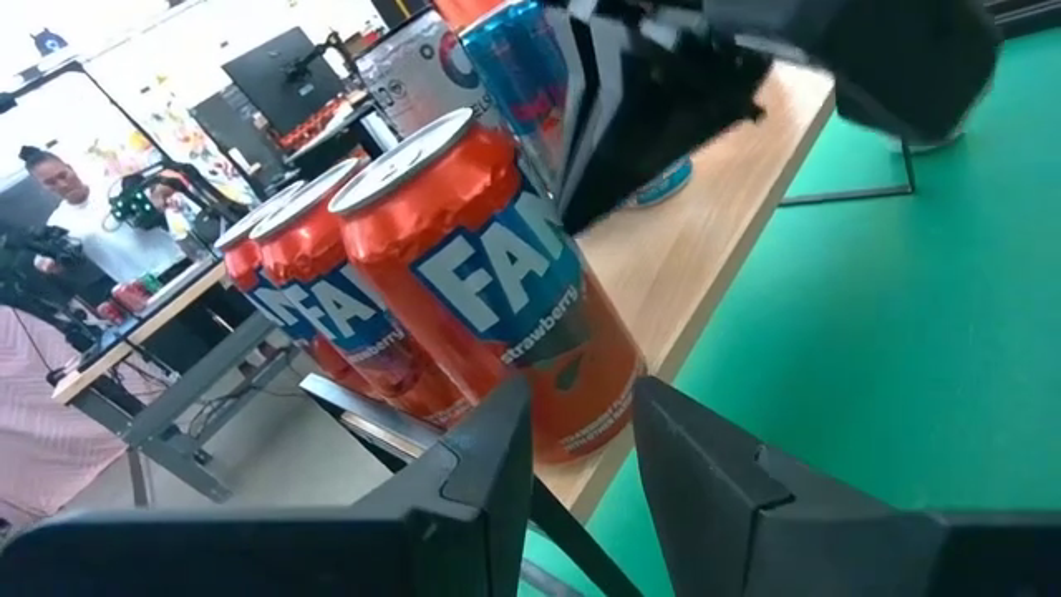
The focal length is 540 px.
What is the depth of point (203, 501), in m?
2.548
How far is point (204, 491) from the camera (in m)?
2.491
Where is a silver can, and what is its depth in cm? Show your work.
Position in the image: (421, 80)
Edges: (385, 113), (469, 64)
Span in pixels = √((469 - 385)² + (113 - 64)²) = 97 px
Physical span ≈ 5.4 cm
Distance from the camera = focal length × physical span / span in pixels = 540 × 5.4 / 97 = 30.1 cm
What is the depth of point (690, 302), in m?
0.240
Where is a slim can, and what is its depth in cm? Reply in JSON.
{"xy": [241, 254], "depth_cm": 25.1}
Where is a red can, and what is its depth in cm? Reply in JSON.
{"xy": [469, 259], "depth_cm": 15.1}
